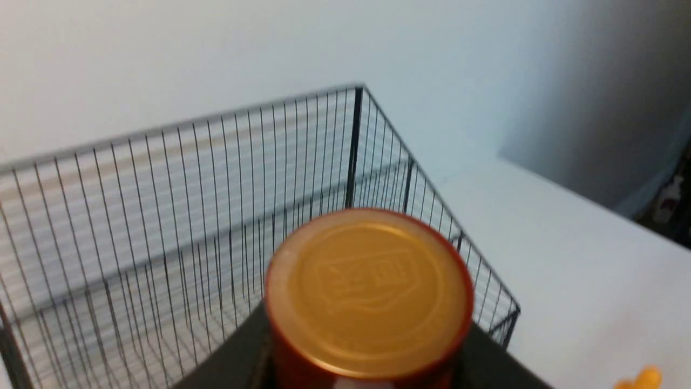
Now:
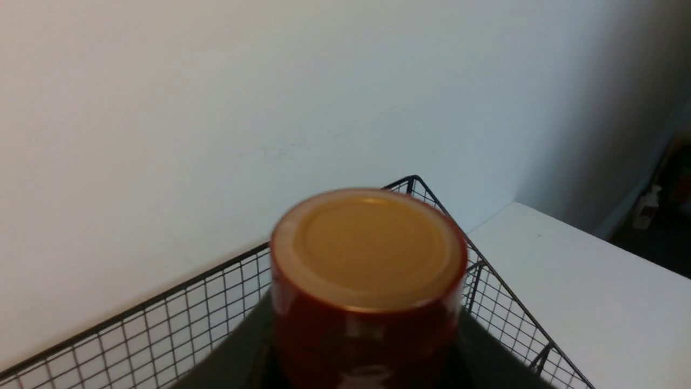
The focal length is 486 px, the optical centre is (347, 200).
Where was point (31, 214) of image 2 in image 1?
[33, 128]
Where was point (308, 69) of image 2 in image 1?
[263, 40]
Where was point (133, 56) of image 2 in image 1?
[114, 15]
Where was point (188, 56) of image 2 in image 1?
[158, 19]
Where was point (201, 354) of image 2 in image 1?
on the gripper
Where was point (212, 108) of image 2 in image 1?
[179, 63]
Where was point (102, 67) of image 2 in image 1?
[90, 21]
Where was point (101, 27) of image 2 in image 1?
out of view
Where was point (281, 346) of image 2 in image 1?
on the gripper
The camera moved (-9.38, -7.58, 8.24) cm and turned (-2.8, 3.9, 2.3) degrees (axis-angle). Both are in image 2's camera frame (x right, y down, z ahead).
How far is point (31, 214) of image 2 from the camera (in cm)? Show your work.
Match in image 1: (33, 128)
Lens distortion: small
Corrected for the turn = (33, 128) rotated by (2.8, -3.9, -2.3) degrees = (-22, 114)
Disparity in y = 114 - 214 = -100 px
Pixels from centre = 114 - 200 = -86 px
Depth = (focal length * move down - pixels from centre * move ahead) / disparity = (486 * (-7.58) - (-86) * 8.24) / (-100) = (-3683.88 - (-708.64)) / (-100) = -2975.24 / (-100) = 29.8 cm
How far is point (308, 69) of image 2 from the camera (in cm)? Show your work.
Match in image 1: (263, 40)
Lens distortion: small
Corrected for the turn = (263, 40) rotated by (2.8, -3.9, -2.3) degrees = (220, 15)
Disparity in x = 220 - 308 = -88 px
Pixels from centre = 220 - 347 = -127 px
Depth = (focal length * move right - pixels from centre * move ahead) / disparity = (486 * (-9.38) - (-127) * 8.24) / (-88) = (-4558.68 - (-1046.48)) / (-88) = -3512.2 / (-88) = 39.9 cm
